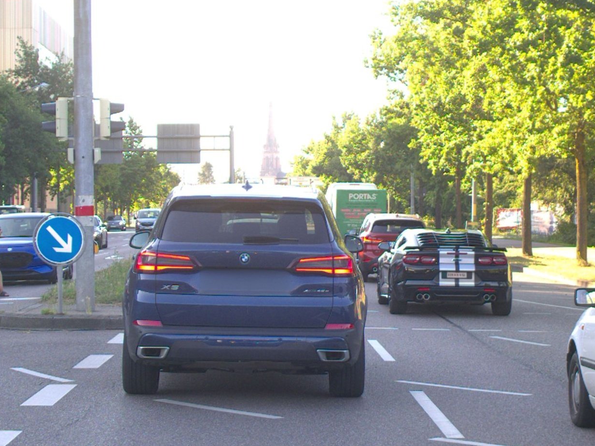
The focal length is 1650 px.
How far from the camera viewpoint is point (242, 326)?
1222cm

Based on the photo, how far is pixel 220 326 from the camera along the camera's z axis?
483 inches

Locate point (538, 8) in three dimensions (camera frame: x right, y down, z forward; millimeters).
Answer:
(5263, -4643, 36079)

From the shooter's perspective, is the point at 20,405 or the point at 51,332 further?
the point at 51,332

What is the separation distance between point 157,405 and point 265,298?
134 cm

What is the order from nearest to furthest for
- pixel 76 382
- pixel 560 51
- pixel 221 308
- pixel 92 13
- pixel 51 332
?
pixel 221 308 < pixel 76 382 < pixel 51 332 < pixel 92 13 < pixel 560 51

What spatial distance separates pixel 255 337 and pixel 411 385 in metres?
3.01

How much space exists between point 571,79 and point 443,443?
33360 millimetres

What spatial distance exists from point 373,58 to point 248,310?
55697 millimetres

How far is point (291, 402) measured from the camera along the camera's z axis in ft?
43.8

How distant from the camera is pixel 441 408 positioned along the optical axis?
13.1 m

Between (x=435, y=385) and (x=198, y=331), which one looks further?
(x=435, y=385)

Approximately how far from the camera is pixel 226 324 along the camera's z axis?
482 inches

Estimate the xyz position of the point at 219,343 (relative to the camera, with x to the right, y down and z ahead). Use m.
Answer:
(-0.58, 0.88, 12.22)

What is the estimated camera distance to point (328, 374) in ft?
40.3

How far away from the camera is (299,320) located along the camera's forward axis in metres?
12.3

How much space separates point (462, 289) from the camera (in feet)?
80.2

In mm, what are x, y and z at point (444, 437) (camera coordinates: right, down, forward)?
(1011, 1470, 11428)

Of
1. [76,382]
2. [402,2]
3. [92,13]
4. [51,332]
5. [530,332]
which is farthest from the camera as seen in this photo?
[402,2]

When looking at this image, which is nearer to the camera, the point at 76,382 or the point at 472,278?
the point at 76,382

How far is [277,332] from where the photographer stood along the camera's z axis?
40.1 feet

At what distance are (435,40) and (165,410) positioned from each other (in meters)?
43.9

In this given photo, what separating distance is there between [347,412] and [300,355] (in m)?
0.96
